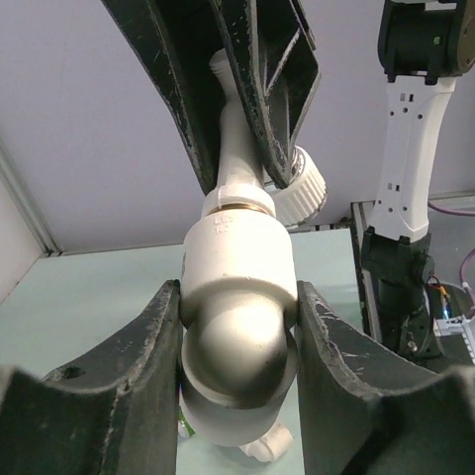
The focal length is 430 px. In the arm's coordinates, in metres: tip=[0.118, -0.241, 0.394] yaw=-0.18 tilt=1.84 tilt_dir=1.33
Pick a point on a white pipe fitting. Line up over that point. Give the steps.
White pipe fitting: pixel (238, 272)
Going straight down, the gripper lands at: (245, 289)
Error right in the image ≈ 0.004 m
Error up in the image ≈ -0.020 m (measured parallel to the ground, though from here the point appears above the landing spot)
Image right, in the arm's axes = (cos(yaw), sin(yaw)) = (cos(-0.18), sin(-0.18)) = (0.984, -0.179)
Image up, in the arm's axes = (-sin(yaw), cos(yaw)) = (0.179, 0.984)
Move = error right × image right + error up × image up = 0.004 × (0.984, -0.179) + (-0.020) × (0.179, 0.984) = (0.000, -0.020) m
Target = tip + move = (0.118, -0.241) + (0.000, -0.020) = (0.118, -0.261) m
Distance to move = √(0.000² + (-0.020)²) = 0.02000 m
Already lined up (within 0.02 m)? 0.02000 ≥ 0.02, so no
